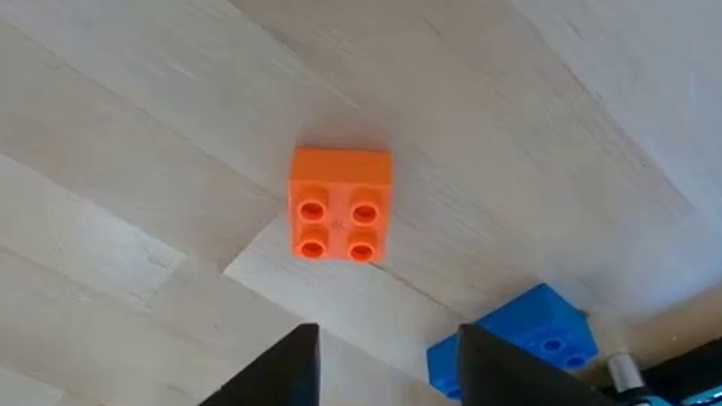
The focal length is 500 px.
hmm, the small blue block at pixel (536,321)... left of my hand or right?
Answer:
Right
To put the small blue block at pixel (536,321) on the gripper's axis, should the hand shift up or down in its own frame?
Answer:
Down
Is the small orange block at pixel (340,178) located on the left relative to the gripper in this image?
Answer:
Yep
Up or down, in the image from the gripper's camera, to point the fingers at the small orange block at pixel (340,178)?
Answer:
Up
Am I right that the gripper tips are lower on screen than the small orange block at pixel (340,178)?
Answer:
Yep
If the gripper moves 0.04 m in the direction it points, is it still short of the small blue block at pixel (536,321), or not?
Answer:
Yep
